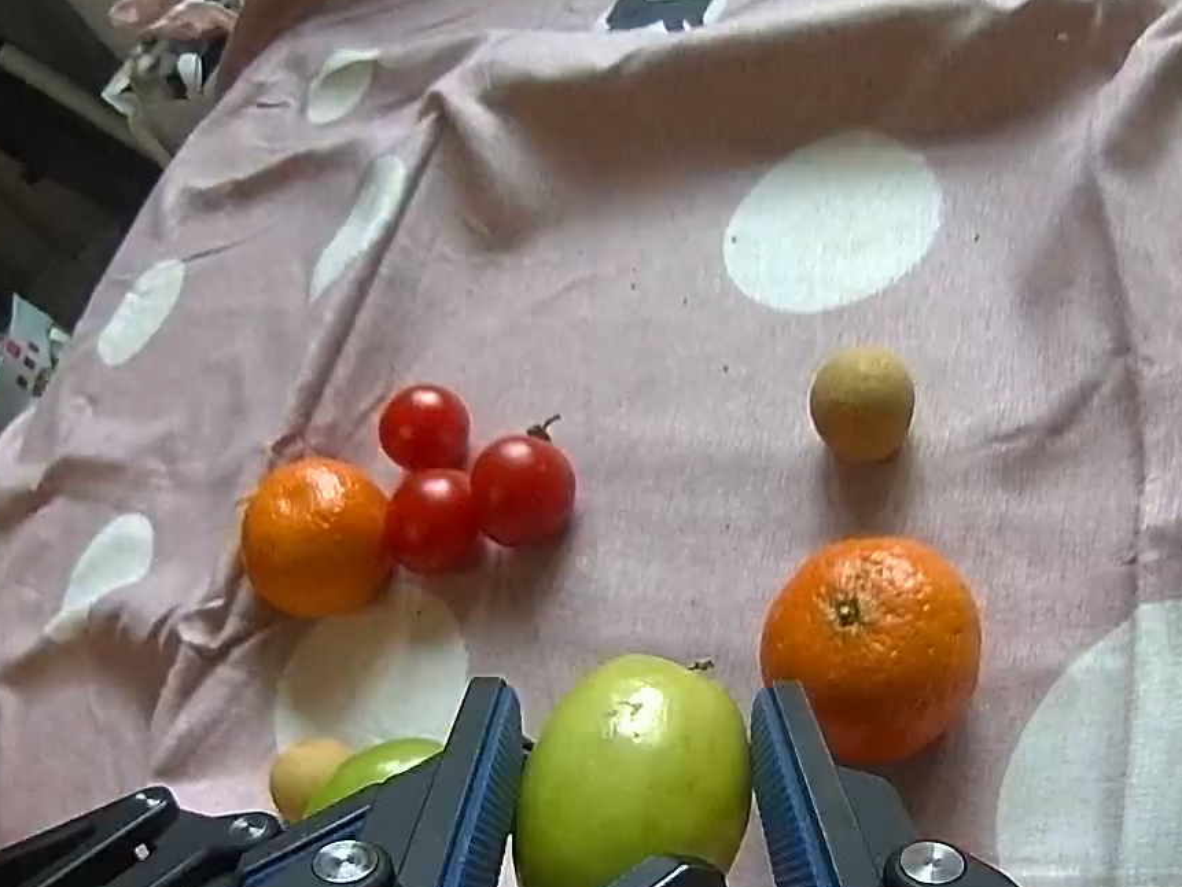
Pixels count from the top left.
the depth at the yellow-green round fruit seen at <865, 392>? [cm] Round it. 19cm
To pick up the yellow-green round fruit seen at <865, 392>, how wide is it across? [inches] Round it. 1in
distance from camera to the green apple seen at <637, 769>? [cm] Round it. 11cm
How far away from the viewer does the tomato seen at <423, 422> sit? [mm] 249mm
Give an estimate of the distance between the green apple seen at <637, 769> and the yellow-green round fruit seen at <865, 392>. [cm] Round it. 11cm
